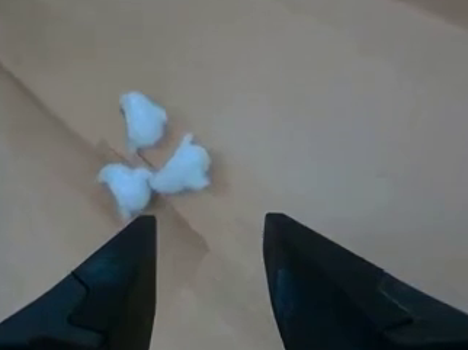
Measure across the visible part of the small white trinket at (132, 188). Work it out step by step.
Actual size ≈ 2.2 cm
Edges: (117, 164), (145, 208)
Apparent size = √((145 − 117)² + (208 − 164)²) = 52 px
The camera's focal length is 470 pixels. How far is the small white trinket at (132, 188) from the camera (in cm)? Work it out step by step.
Distance from the camera = focal length × actual size ÷ apparent size = 470 × 2.2 ÷ 52 = 19.9 cm
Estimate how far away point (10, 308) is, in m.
0.227
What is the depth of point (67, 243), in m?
0.216
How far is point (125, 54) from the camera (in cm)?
21.6
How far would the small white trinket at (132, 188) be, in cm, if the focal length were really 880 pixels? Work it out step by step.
Distance from the camera = focal length × actual size ÷ apparent size = 880 × 2.2 ÷ 52 = 37.2 cm
